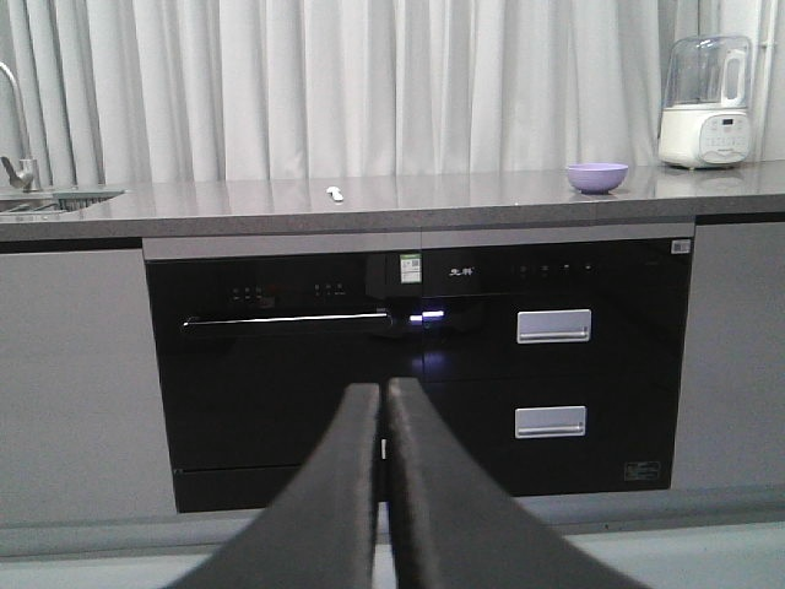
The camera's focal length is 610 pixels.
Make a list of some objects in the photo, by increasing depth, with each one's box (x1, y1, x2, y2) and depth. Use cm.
1. black oven: [147, 237, 691, 512]; 132.1 cm
2. purple bowl: [567, 163, 628, 194]; 132.7 cm
3. white blender: [659, 36, 752, 168]; 164.9 cm
4. metal faucet: [0, 61, 42, 193]; 168.3 cm
5. white curtain: [0, 0, 697, 185]; 183.2 cm

